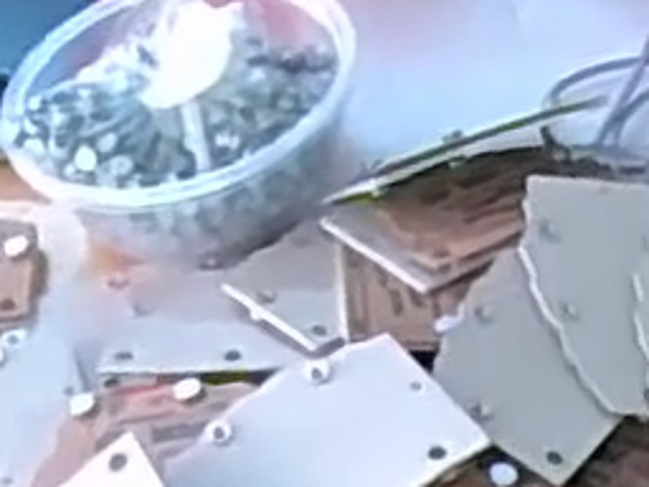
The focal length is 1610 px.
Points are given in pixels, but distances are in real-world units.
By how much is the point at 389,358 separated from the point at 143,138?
11.3 cm

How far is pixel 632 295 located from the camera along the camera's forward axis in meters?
0.443

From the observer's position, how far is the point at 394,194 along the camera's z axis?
1.610 feet

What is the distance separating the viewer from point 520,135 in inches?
20.79

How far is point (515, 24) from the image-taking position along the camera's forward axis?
0.578 meters

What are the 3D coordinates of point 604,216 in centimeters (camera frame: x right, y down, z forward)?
(8.1, -0.8, 46.4)

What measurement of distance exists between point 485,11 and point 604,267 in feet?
0.548

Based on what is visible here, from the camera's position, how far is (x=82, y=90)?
1.618 feet

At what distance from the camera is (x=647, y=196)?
471 millimetres

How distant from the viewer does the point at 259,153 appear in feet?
1.605

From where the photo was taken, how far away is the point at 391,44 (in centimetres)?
57.6

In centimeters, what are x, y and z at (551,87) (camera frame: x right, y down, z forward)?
(7.7, -5.3, 54.1)

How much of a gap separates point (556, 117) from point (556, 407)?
0.138 m

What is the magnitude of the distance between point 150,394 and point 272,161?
0.275ft

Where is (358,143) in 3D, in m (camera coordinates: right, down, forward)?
(0.011, -0.033, 0.526)

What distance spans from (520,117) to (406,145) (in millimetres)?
40

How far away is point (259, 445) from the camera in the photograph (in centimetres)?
40.8
